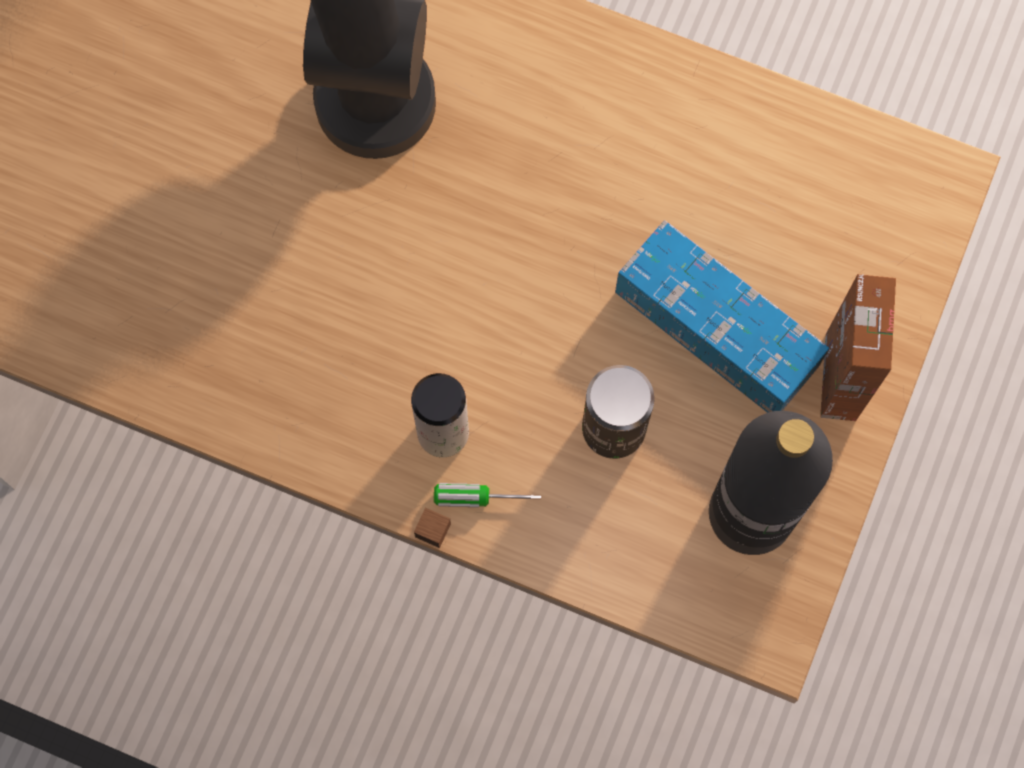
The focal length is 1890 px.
- Need depth of the point at (624, 542) from the camera. Give it in m.
- Roughly 1.91 m.
- Need depth of the point at (145, 148) from the camera. Give it in m.
- Roughly 2.03 m.
- Need depth of the box at (858, 347) from the camera. Give it in m.
- Roughly 1.77 m.
- Need depth of the point at (198, 763) from the camera. Give it in m.
- Roughly 2.76 m.
- Need depth of the bottle at (769, 482) from the camera. Give it in m.
- Roughly 1.67 m.
- Need depth of the can at (617, 411) from the camera. Give it in m.
- Roughly 1.82 m.
- What's the distance from my viewpoint to the point at (645, 281) (m)?
- Roughly 1.92 m.
- Which is farther out, the point at (465, 404) or the point at (932, 353)?
- The point at (932, 353).
